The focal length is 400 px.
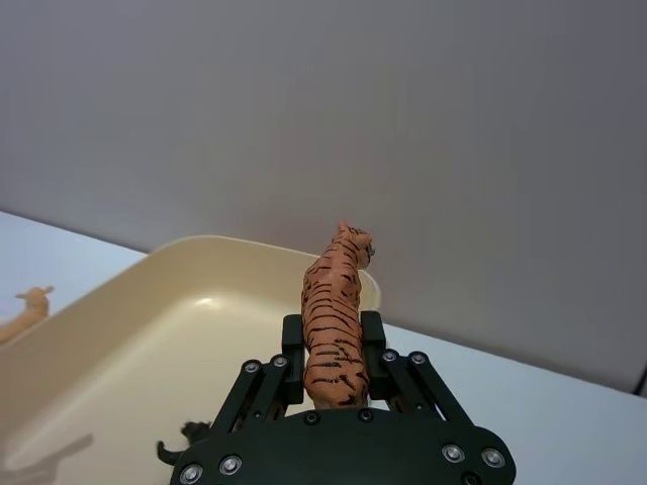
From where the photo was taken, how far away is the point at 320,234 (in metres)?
0.40

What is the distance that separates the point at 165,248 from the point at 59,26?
255 millimetres

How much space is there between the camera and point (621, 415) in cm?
31.0

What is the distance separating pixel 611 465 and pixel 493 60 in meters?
0.29

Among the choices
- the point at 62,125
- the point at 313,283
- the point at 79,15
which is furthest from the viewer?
the point at 62,125

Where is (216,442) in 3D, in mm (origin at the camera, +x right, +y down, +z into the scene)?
(-28, 54, 107)

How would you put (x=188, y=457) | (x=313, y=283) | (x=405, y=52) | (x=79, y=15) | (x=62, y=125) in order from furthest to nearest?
(x=62, y=125) > (x=79, y=15) > (x=405, y=52) > (x=313, y=283) > (x=188, y=457)

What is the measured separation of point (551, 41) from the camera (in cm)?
22.8

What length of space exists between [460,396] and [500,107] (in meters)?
0.23

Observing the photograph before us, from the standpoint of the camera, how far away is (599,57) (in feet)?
0.73

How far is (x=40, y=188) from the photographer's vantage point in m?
0.60

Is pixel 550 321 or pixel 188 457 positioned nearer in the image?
pixel 188 457

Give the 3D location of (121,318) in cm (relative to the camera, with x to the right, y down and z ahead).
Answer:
(-19.4, 7.4, 38.3)

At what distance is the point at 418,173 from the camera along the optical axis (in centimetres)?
31.3

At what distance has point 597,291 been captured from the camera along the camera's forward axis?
30.3 cm

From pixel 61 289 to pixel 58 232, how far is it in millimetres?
161

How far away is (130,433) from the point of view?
12.52 inches

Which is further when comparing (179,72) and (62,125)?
(62,125)

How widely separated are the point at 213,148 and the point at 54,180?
329mm

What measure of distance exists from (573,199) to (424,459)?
0.796 feet

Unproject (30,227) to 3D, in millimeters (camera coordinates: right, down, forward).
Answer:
(-468, -24, 635)

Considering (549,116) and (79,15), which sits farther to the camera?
(79,15)

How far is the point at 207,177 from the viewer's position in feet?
1.40
